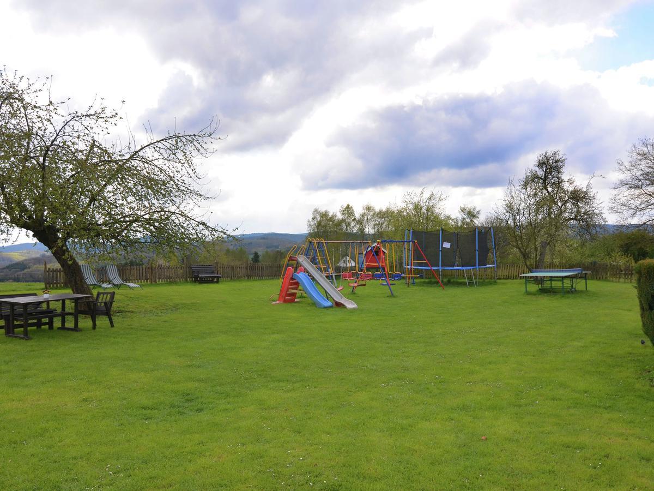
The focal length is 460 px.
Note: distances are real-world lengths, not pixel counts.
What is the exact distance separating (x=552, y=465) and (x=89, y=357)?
6.87m

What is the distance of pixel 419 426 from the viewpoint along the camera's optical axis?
14.6 ft

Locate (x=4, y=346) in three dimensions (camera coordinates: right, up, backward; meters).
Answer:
(-5.82, -1.82, -8.23)

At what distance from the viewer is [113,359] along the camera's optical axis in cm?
730

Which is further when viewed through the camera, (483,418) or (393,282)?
(393,282)

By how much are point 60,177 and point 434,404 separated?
9657mm

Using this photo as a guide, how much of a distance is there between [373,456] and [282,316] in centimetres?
855

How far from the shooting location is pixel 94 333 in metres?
9.65

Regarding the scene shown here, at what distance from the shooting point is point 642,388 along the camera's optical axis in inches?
222

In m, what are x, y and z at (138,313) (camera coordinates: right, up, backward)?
(-5.22, -1.90, -12.64)

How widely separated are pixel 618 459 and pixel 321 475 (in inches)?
95.5

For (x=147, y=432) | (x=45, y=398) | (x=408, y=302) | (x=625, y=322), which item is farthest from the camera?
(x=408, y=302)

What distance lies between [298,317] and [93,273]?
1181 cm

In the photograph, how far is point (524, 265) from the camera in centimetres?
2636

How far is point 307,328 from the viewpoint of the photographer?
1038 centimetres

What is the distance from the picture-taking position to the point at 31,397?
5.37 meters

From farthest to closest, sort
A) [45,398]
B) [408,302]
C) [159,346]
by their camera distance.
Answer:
[408,302] > [159,346] > [45,398]

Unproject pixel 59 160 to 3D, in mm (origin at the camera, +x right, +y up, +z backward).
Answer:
(-6330, 2016, -10781)

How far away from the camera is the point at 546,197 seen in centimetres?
2466

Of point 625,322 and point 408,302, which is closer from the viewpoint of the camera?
point 625,322

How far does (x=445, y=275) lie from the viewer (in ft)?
86.0

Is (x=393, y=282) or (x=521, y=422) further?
(x=393, y=282)

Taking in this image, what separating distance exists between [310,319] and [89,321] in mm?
5599
